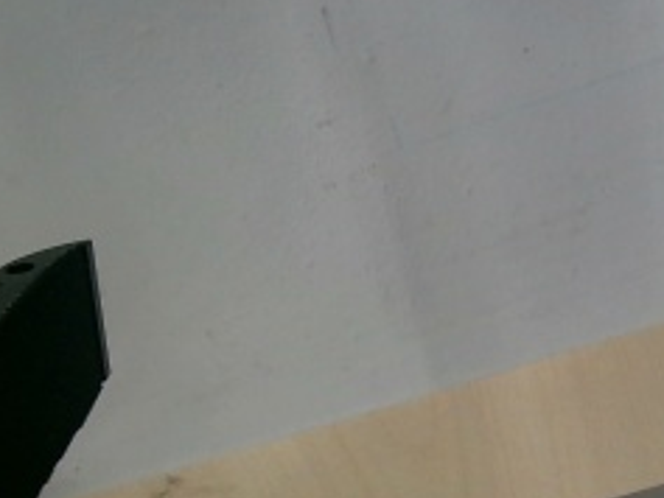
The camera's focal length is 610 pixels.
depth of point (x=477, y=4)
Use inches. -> Its depth is about 9.5 inches.
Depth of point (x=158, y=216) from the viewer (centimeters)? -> I'd estimate 27.0 centimeters.
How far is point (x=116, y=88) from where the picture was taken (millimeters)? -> 249 millimeters.
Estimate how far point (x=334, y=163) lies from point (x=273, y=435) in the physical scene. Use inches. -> approx 5.7 inches
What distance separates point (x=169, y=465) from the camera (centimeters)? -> Looks like 31.8 centimeters.
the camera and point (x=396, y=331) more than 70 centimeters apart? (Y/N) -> N.
